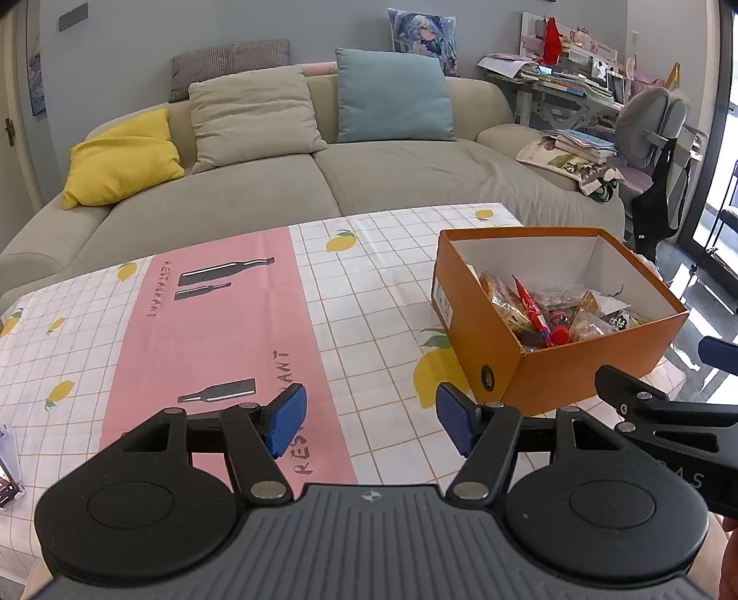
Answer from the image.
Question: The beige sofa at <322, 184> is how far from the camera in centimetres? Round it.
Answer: Along the camera's viewing axis, the beige sofa at <322, 184> is 83 centimeters out.

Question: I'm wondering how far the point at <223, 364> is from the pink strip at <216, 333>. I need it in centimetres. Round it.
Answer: The distance from the pink strip at <216, 333> to the point at <223, 364> is 6 centimeters.

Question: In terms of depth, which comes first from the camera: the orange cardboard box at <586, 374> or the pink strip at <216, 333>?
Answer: Between the orange cardboard box at <586, 374> and the pink strip at <216, 333>, the one that comes first in depth is the orange cardboard box.

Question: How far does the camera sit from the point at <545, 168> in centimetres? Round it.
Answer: From the viewpoint of this photo, the point at <545, 168> is 99 centimeters away.

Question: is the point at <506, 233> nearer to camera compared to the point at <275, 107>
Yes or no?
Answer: yes

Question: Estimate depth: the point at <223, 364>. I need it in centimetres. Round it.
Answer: Along the camera's viewing axis, the point at <223, 364> is 38 centimeters out.

